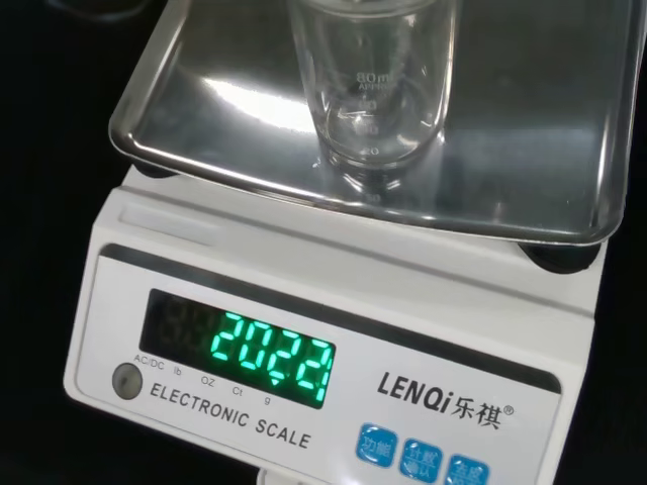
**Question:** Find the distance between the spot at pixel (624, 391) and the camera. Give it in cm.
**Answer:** It's roughly 24.1 centimetres from the lens.

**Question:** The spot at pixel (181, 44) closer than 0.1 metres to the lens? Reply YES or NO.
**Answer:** NO.

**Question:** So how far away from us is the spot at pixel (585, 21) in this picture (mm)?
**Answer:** Somewhere near 242 millimetres.

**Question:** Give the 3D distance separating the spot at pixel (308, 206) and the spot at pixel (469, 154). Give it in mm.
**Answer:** That's roughly 62 millimetres.

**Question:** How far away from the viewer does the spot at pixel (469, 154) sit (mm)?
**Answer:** Around 225 millimetres.

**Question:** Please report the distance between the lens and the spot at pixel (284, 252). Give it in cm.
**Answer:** Approximately 23.7 centimetres.

